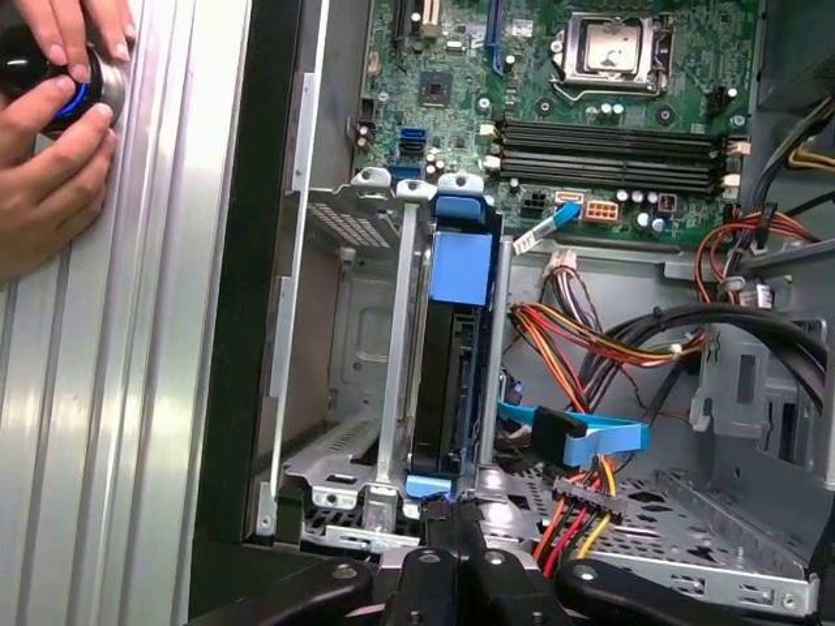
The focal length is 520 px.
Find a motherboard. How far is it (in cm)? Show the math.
Pixel: (607, 104)
Edge pixels: (363, 95), (745, 125)
Apparent size = √((745 - 363)² + (125 - 95)²) = 383 px
Physical size ≈ 24.1 cm
Depth = focal length · physical size / apparent size = 520 · 24.1 / 383 = 32.7 cm
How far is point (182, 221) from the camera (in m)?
0.370
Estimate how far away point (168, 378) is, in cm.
36.6
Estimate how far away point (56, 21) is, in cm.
33.1
